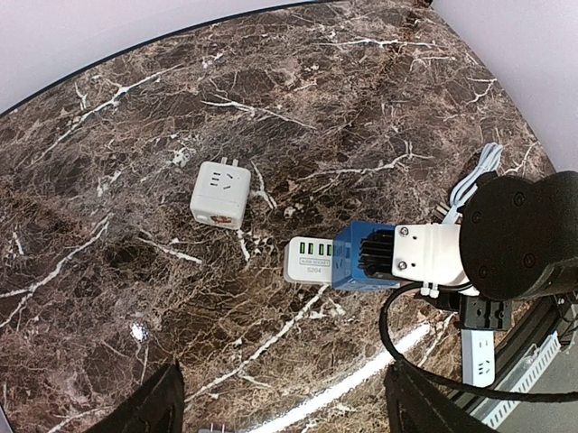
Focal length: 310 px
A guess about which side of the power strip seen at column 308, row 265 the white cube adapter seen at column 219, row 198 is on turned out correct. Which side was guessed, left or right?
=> left
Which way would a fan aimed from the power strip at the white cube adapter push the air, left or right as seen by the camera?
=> left
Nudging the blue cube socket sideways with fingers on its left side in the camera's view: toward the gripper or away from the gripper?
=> away from the gripper
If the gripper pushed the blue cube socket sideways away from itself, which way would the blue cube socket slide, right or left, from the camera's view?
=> right
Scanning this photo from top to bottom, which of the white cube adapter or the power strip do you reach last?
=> the power strip
